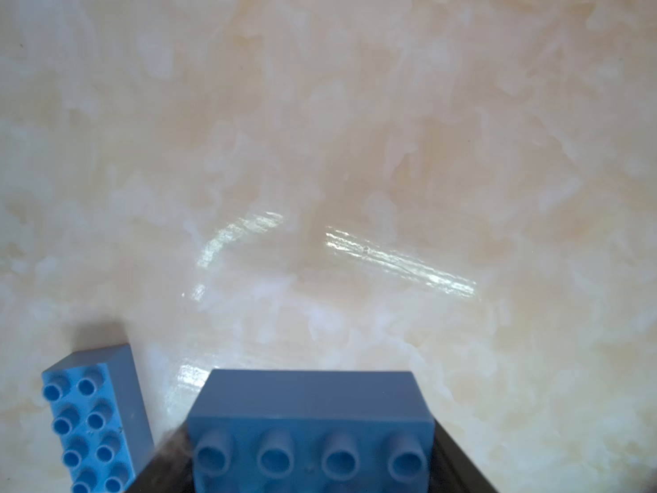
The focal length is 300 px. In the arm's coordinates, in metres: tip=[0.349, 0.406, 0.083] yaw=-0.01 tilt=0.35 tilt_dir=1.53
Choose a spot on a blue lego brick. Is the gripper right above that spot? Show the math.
Blue lego brick: pixel (92, 390)
Spot straight below the gripper: (304, 433)
Error right in the image ~ -0.101 m
Error up in the image ~ -0.012 m (measured in the arm's xy plane; from this camera angle, the point appears above the landing spot)
Image right, in the arm's axes = (cos(yaw), sin(yaw)) = (cos(-0.01), sin(-0.01)) = (1.000, -0.010)
Image up, in the arm's axes = (-sin(yaw), cos(yaw)) = (0.010, 1.000)
Move = error right * image right + error up * image up = -0.101 * (1.000, -0.010) + (-0.012) * (0.010, 1.000) = (-0.101, -0.011) m
Target = tip + move = (0.349, 0.406) + (-0.101, -0.011) = (0.248, 0.395) m
Distance to move = sqrt((-0.101)**2 + (-0.011)**2) = 0.102 m
Lined up (within 0.02 m)? 0.102 >= 0.02, so no
